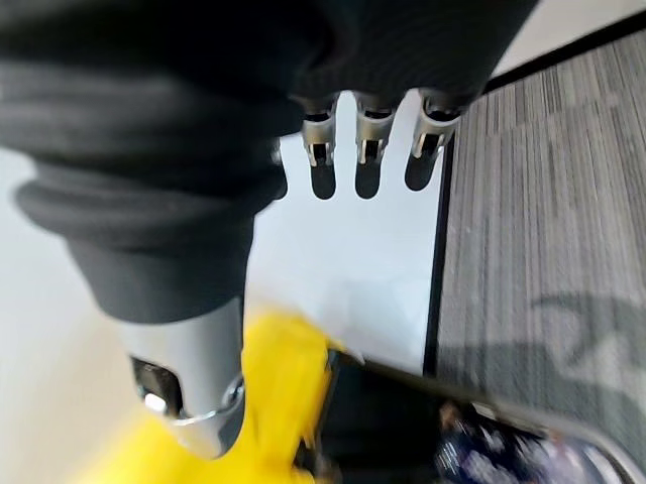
### What depth does the camera see the point at 509,94 at?
(A) 0.866 meters (B) 1.532 meters
A

### Of the point at 363,176 and the point at 434,272, which lies nearer to the camera?
(A) the point at 363,176 (B) the point at 434,272
A

### Between the point at 239,362 and the point at 552,77, how much farther out is the latter?
(A) 0.720 meters (B) 1.379 meters
A

